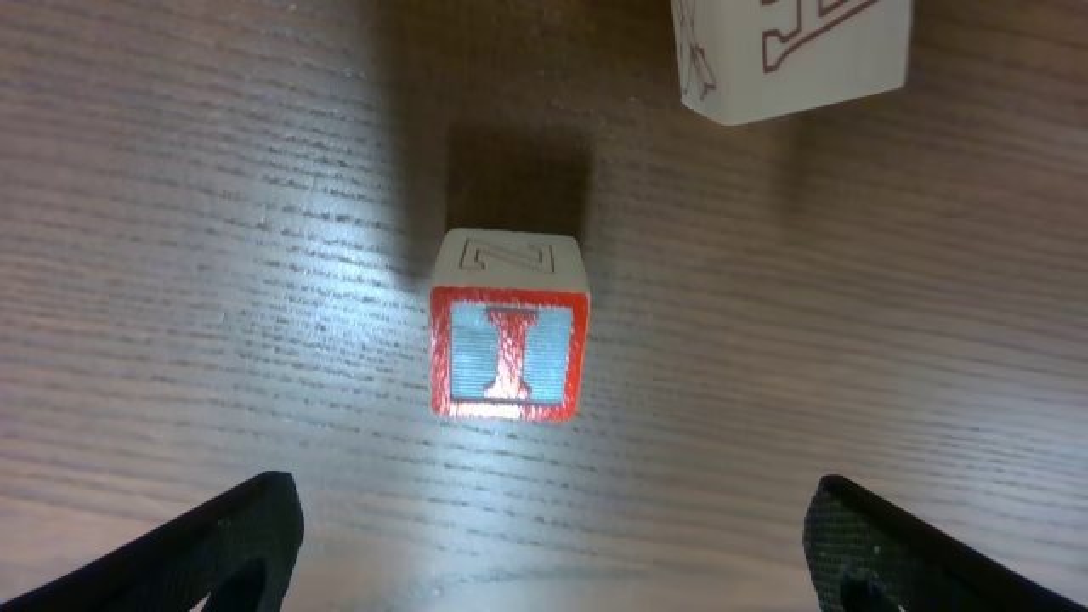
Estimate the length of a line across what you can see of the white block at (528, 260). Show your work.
Real span ≈ 2.9 cm
Endpoints: (438, 257), (582, 263)
Span in the image = sqrt((582 - 438)^2 + (263 - 257)^2) = 144 px
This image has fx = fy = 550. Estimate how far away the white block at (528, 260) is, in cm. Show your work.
Distance = focal length * real span / span in the image = 550 * 2.9 / 144 = 11.1 cm
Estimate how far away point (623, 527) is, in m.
0.172
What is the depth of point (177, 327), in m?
0.133
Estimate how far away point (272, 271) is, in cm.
12.8
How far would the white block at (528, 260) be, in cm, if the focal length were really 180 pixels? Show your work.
Distance = focal length * real span / span in the image = 180 * 2.9 / 144 = 3.6 cm
